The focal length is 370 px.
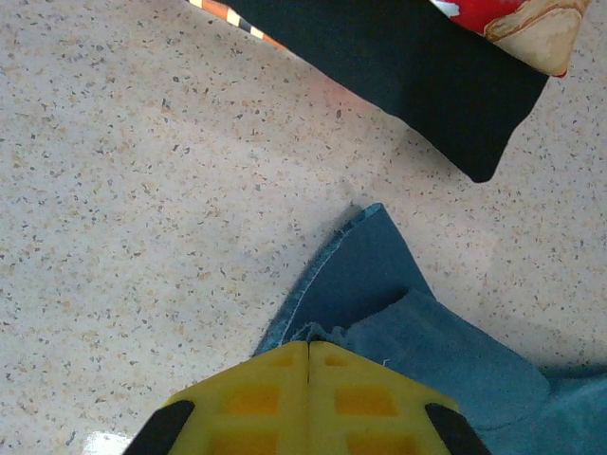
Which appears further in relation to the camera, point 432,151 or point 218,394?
point 432,151

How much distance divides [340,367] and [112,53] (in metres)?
0.212

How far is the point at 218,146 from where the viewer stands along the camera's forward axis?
0.711 feet

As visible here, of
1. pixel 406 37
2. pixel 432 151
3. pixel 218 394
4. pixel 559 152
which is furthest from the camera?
pixel 559 152

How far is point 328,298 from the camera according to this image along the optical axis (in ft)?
0.746

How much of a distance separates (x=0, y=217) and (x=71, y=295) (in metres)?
0.054

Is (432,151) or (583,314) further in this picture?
(583,314)

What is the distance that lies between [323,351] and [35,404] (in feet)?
0.649

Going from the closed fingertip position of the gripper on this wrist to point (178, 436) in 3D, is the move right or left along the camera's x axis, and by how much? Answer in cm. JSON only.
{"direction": "left", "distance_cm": 2.0}

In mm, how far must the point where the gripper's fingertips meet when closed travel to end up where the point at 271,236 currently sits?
136

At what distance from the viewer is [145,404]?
0.684 feet

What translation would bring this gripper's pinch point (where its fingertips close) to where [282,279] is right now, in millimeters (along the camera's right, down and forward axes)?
(-14, -2, 132)

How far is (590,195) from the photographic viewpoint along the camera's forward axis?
0.913 ft

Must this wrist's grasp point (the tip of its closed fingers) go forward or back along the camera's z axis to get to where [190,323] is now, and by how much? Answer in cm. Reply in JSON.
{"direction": "forward", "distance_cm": 12.1}

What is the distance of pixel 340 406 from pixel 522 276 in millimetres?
247

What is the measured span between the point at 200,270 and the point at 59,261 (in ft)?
0.245

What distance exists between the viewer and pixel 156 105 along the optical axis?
209 mm

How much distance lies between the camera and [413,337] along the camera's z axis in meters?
0.230

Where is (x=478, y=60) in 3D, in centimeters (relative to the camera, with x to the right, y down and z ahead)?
(8.6, -8.2, 18.0)

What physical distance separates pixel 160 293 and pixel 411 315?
152 mm

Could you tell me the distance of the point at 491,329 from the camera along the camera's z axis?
0.850 feet

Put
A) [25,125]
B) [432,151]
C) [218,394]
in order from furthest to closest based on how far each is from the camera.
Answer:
[432,151], [25,125], [218,394]

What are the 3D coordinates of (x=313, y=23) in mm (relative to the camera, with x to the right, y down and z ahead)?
(4, -90, 161)

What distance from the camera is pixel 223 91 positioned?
0.217 meters

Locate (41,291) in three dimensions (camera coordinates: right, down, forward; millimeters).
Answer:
(-141, 35, 196)

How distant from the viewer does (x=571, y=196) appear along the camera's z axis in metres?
0.274

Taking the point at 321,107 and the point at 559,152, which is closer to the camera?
the point at 321,107
